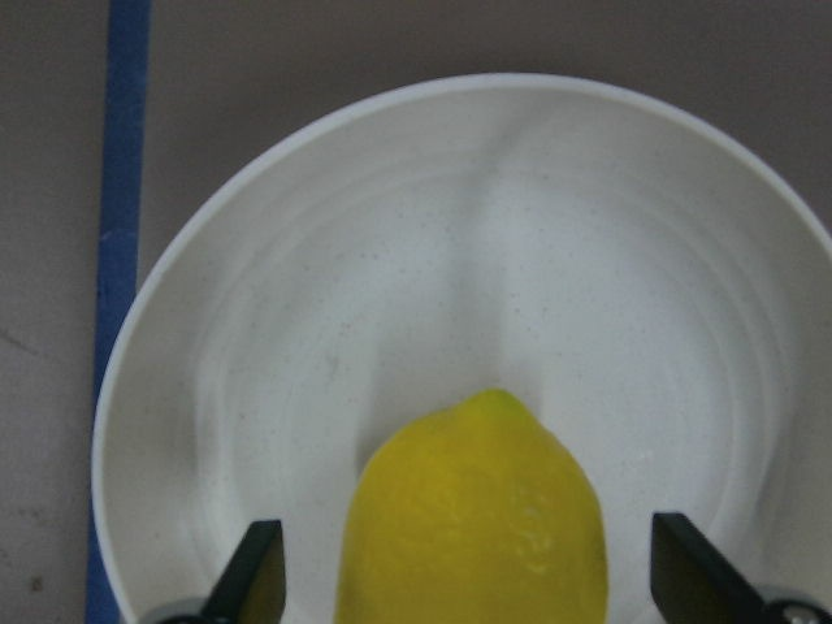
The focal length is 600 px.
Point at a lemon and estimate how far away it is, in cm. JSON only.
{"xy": [475, 521], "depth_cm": 11.8}
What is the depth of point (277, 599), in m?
0.139
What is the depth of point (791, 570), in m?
0.168
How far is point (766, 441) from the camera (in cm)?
17.0
